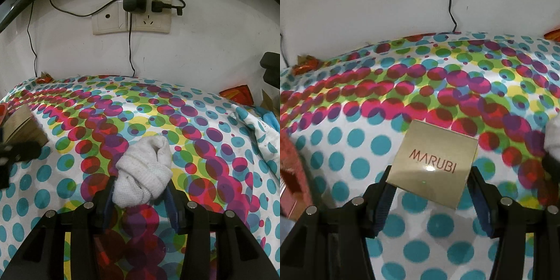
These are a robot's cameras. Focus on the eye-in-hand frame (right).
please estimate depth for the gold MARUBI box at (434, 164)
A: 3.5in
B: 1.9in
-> A
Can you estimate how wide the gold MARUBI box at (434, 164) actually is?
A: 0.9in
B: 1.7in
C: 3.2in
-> B
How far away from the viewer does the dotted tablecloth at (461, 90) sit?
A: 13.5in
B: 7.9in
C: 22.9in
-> B
